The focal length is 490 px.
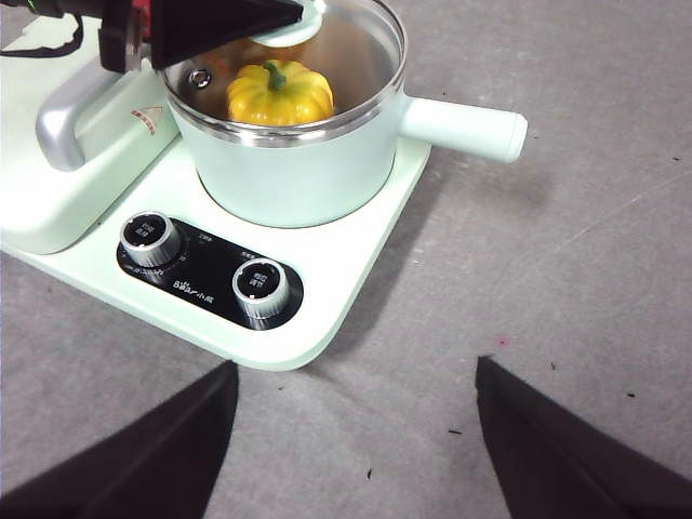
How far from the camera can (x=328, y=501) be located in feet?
0.996

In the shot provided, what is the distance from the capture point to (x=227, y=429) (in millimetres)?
114

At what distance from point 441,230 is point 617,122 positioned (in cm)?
22.8

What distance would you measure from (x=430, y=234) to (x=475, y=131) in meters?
0.118

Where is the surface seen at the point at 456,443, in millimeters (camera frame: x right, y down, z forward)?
(67, 123, 322)

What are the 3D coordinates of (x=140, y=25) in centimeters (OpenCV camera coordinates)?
(-11.2, -12.1, 25.5)

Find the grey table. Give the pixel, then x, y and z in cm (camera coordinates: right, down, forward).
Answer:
(584, 271), at (18.5, 1.1, 39.4)

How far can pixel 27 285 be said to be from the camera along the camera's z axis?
1.255 ft

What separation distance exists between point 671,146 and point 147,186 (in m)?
0.473

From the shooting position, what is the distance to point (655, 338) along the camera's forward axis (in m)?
0.363

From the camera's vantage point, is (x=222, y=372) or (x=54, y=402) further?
(x=54, y=402)

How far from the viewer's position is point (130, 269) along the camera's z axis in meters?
0.324

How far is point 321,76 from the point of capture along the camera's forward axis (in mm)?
363

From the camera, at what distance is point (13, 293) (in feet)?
1.243

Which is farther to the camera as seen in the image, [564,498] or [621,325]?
[621,325]

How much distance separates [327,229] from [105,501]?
28.3 centimetres

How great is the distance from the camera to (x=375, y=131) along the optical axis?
30.3 centimetres

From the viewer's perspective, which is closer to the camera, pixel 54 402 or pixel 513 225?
pixel 54 402
